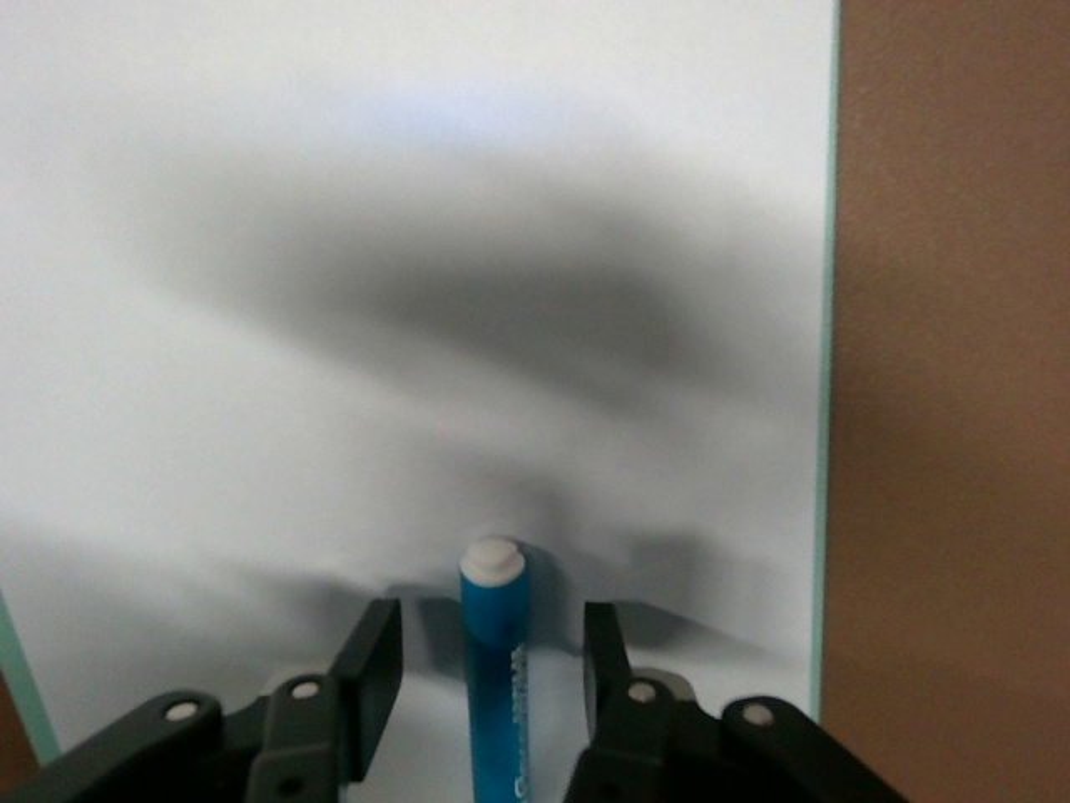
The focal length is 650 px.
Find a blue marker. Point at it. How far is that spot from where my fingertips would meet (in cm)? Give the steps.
Where the fingertips would meet: at (496, 640), depth ≈ 16.4 cm
Blue marker: at (494, 668), depth ≈ 15.2 cm
Ahead = object depth - fingertip depth = 15.2 - 16.4 = -1.2 cm
Right of the fingertips ≈ 0.0 cm
Down from the fingertips ≈ 0.2 cm
Distance = √(ahead² + right² + down²) = √((-1.2)² + 0.0² + 0.2²) = 1.2 cm
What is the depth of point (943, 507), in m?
0.15
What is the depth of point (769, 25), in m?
0.13
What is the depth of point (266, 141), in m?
0.14
